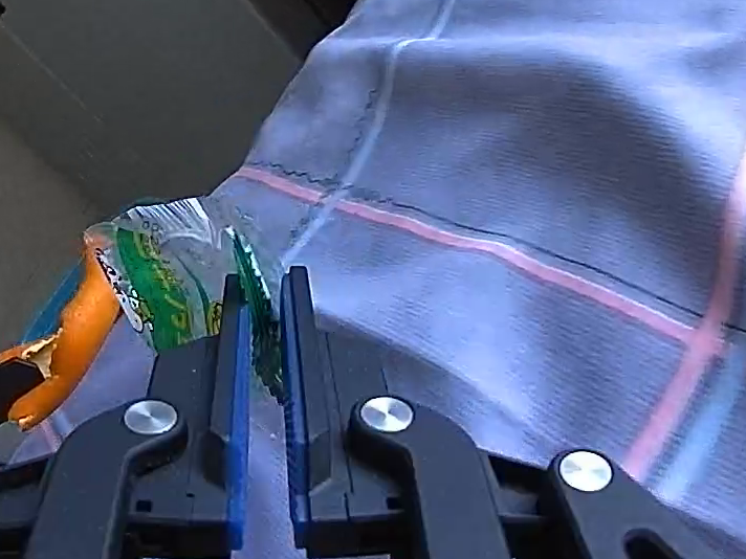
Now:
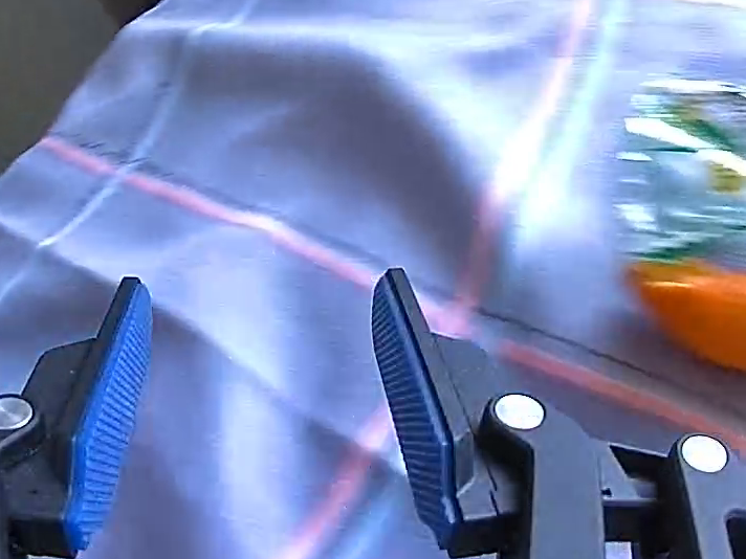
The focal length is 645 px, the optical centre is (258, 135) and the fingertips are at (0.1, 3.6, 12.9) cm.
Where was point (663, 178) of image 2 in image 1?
out of view
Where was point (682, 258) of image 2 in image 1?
out of view
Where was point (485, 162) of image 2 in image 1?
[726, 168]
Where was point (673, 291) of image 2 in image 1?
out of view
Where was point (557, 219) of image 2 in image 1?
out of view
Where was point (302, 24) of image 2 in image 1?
[505, 33]
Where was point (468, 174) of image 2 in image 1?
[710, 183]
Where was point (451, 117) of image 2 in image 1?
[683, 123]
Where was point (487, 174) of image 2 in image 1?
[730, 181]
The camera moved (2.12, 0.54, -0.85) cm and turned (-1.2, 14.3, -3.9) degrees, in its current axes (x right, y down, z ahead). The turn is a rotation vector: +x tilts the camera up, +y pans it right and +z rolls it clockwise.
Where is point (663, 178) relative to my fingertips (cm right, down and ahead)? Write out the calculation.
Match in image 1: out of view, so can't triangulate
Estimated depth ≈ 14.6 cm
Right of the camera ≈ 10.7 cm
Down from the camera ≈ 1.1 cm
Offset = (right, down, depth) - fingertips = (10.7, 1.1, 14.6) - (0.1, 3.6, 12.9) = (10.6, -2.5, 1.7) cm
Is that point where the fingertips would close? no
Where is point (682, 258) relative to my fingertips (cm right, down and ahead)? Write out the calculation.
Match in image 1: out of view, so can't triangulate
Estimated depth ≈ 12.0 cm
Right of the camera ≈ 9.5 cm
Down from the camera ≈ 2.7 cm
Offset = (right, down, depth) - fingertips = (9.5, 2.7, 12.0) - (0.1, 3.6, 12.9) = (9.4, -0.9, -0.9) cm
Is that point where the fingertips would close? no
